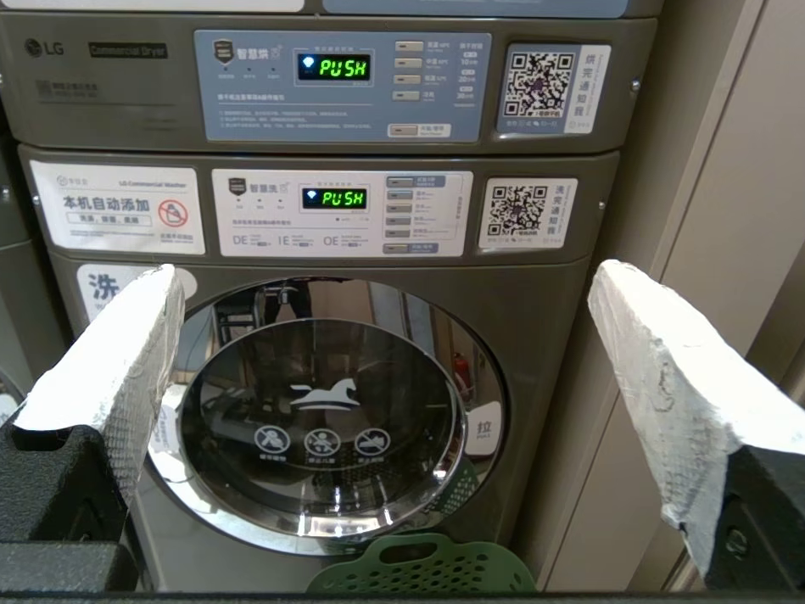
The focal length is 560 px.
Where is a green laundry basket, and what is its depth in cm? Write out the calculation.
Position in the image: (452, 568)
Endpoints: (339, 564), (522, 562)
Span in the image = √((522 − 339)² + (564 − 562)²) = 183 px
Real span ≈ 31.6 cm
Depth = focal length × real span ÷ span in the image = 560 × 31.6 ÷ 183 = 96.7 cm
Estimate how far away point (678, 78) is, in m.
0.577
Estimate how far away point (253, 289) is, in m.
0.681
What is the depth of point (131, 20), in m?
0.513
